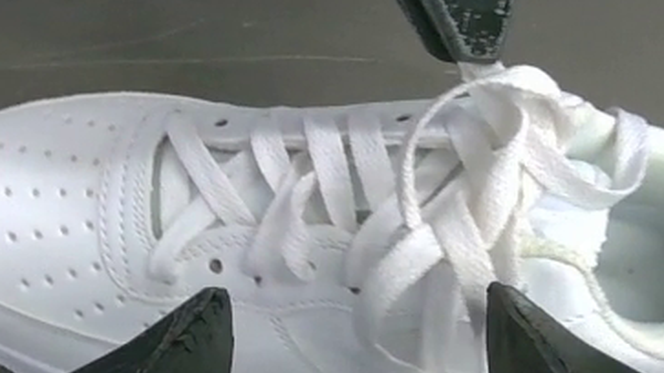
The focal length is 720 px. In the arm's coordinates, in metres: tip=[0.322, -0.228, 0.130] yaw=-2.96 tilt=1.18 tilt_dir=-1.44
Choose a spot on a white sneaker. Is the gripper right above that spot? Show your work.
White sneaker: at (355, 229)
Going straight down, the gripper lands at: (339, 332)
Gap right in the picture ~ 0.002 m
Gap up in the picture ~ 0.024 m
Picture right, in the arm's axes = (cos(yaw), sin(yaw)) = (cos(-2.96), sin(-2.96)) = (-0.984, -0.181)
Picture up, in the arm's axes = (-sin(yaw), cos(yaw)) = (0.181, -0.984)
Move = gap right * picture right + gap up * picture up = 0.002 * (-0.984, -0.181) + 0.024 * (0.181, -0.984) = (0.002, -0.024) m
Target = tip + move = (0.322, -0.228) + (0.002, -0.024) = (0.324, -0.252) m
Length of the move = sqrt(0.002**2 + (-0.024)**2) = 0.024 m
Lined up (within 0.02 m)? 0.024 >= 0.02, so no
